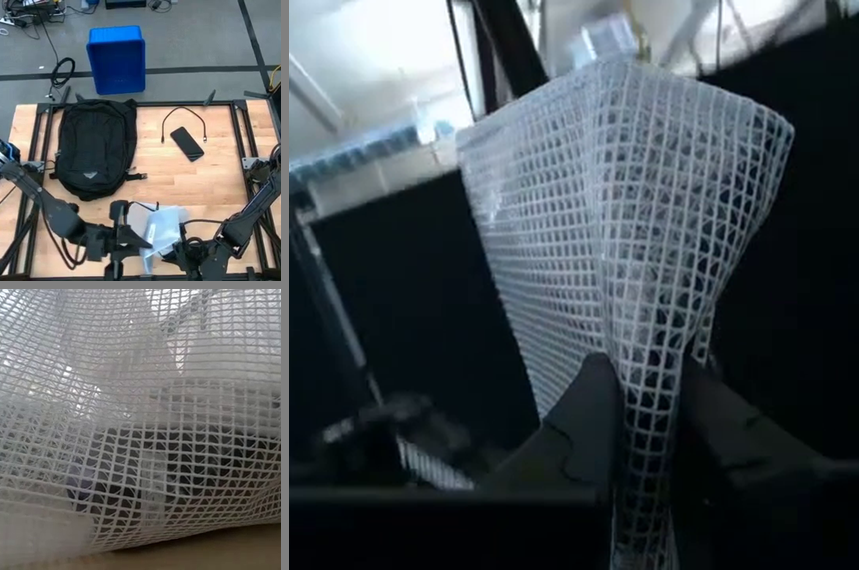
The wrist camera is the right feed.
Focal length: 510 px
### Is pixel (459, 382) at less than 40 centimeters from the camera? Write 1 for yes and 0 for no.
0

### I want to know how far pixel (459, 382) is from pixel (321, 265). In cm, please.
Estimated: 34.7 centimeters.

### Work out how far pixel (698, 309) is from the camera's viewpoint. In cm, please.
I'd say 8.9 centimeters.

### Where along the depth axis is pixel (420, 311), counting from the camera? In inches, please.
That's 37.0 inches.

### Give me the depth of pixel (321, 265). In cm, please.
I'd estimate 96.5 centimeters.

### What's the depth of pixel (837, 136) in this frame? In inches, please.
34.4 inches or so.

